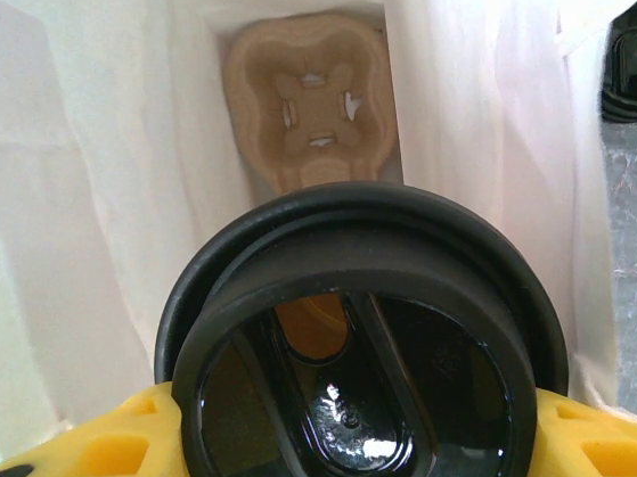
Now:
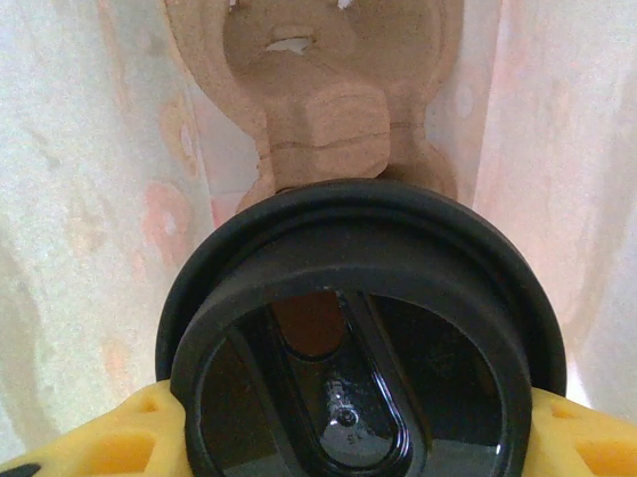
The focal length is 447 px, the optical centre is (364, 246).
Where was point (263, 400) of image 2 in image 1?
on the gripper
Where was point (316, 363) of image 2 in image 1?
moved
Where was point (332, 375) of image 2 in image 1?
moved
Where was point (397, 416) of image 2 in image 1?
moved
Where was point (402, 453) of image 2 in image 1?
moved
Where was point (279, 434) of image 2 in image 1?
on the gripper
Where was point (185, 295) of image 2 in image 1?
on the gripper
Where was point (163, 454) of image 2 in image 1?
on the gripper
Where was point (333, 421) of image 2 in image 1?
moved
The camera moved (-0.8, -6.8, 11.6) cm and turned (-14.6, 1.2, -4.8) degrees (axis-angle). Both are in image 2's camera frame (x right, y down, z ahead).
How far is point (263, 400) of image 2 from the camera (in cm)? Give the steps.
In image 1: it moves with the camera, so can't triangulate
Estimated depth ≈ 8.4 cm
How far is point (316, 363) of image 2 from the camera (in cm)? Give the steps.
In image 1: it moved, so can't triangulate
Estimated depth ≈ 8.7 cm
